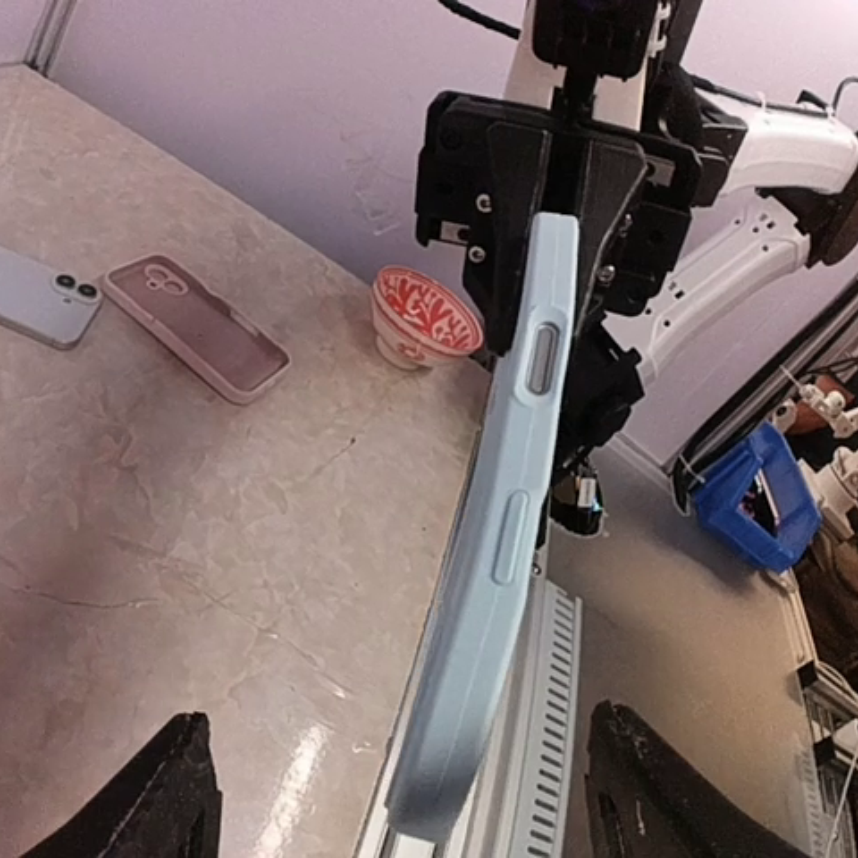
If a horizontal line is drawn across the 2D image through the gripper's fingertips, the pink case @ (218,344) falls above it.
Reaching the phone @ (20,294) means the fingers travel 252 mm left, 7 mm up and 312 mm forward.
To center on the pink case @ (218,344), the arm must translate left.
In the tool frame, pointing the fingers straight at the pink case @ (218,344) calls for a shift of 129 mm left and 56 mm down.
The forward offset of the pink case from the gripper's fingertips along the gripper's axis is 376 mm.
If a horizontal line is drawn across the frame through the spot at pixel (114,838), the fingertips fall above it.
